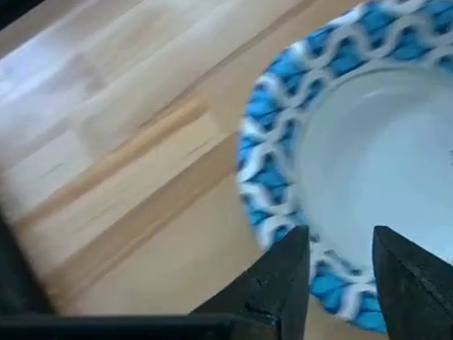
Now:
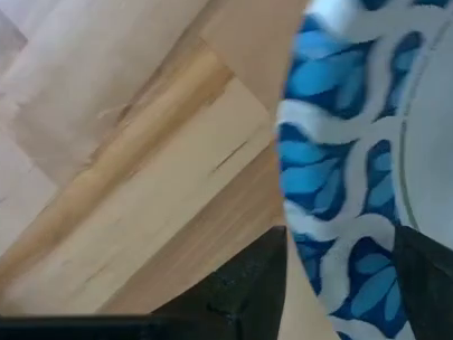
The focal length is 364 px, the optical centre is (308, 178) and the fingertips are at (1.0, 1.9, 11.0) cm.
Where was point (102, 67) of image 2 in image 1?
[141, 100]
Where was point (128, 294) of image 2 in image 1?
[116, 228]
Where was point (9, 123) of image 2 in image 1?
[78, 125]
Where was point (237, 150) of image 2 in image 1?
[200, 146]
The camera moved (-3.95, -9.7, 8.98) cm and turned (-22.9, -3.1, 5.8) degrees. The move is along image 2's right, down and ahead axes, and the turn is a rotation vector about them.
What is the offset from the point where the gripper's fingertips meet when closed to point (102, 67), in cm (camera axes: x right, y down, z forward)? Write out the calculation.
In image 1: (141, 100)
Lens distortion: small
Corrected for the turn = (141, 100) rotated by (22.9, 3.1, -5.8) degrees = (121, -51)
Parallax in y = -51 − 67 = -118 px
Pixels from centre = -51 − 178 = -229 px
Depth = (focal length × move down − pixels from centre × move ahead) / parallax = (364 × (-9.7) − (-229) × 8.98) / (-118) = (-3530.8 − (-2056.42)) / (-118) = -1474.38 / (-118) = 12.5 cm
Right of the camera = (x − centre x) × depth / focal length = (102 − 308) × 12.5 / 364 = -7.1 cm
Down from the camera = (y − centre y) × depth / focal length = (67 − 178) × 12.5 / 364 = -3.8 cm
Offset = (right, down, depth) − fingertips = (-7.1, -3.8, 12.5) − (1.0, 1.9, 11.0) = (-8.1, -5.7, 1.5) cm
If I closed now, would that point be between the fingertips? no
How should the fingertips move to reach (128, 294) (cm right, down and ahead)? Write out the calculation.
In image 1: (116, 228)
Lens distortion: small
Corrected for the turn = (116, 228) rotated by (22.9, 3.1, -5.8) degrees = (136, 99)
Parallax in y = 99 − 294 = -195 px
Pixels from centre = 99 − 178 = -79 px
Depth = (focal length × move down − pixels from centre × move ahead) / parallax = (364 × (-9.7) − (-79) × 8.98) / (-195) = (-3530.8 − (-709.42)) / (-195) = -2821.38 / (-195) = 14.5 cm
Right of the camera ≈ -7.3 cm
Down from the camera ≈ 4.7 cm
Offset = (right, down, depth) − fingertips = (-7.3, 4.7, 14.5) − (1.0, 1.9, 11.0) = (-8.3, 2.8, 3.5) cm
If I closed now, would that point be between the fingertips? no
